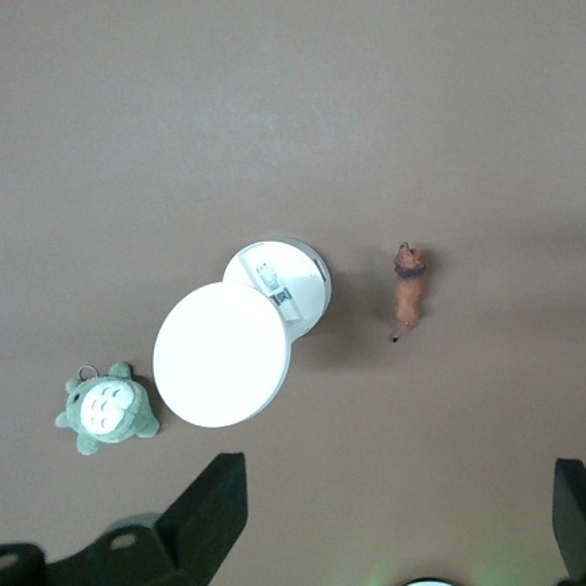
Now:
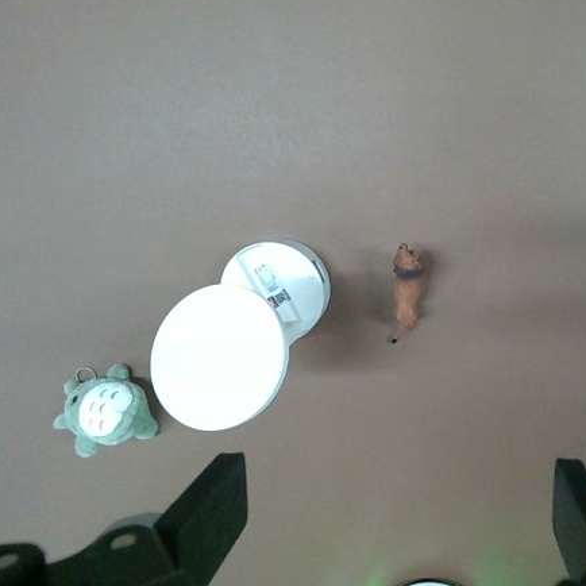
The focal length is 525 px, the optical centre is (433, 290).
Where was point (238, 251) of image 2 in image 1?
[240, 250]
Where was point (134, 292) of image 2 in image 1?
[136, 290]
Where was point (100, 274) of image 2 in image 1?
[102, 273]
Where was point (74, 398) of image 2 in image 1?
[76, 397]
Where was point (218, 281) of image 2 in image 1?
[219, 280]
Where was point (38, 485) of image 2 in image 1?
[39, 483]
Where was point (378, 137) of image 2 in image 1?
[380, 136]
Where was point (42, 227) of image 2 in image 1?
[45, 226]
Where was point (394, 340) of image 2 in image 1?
[395, 339]
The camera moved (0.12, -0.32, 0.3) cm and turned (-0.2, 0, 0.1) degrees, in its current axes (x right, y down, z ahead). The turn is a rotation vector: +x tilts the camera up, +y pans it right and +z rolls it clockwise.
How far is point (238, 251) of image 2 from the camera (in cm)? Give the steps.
In image 1: (240, 250)
Lens distortion: small
With the camera's turn undone = (240, 250) rotated by (0.2, 0, -0.1) degrees = (240, 248)
Shift in y = 248 − 251 = -3 px, too small to triangulate
Depth ≈ 61.5 cm
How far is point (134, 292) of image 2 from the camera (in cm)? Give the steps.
In image 1: (136, 290)
Lens distortion: small
With the camera's turn undone = (136, 290) rotated by (0.2, 0, -0.1) degrees = (136, 289)
Shift in y = 289 − 292 = -3 px, too small to triangulate
Depth ≈ 62.5 cm
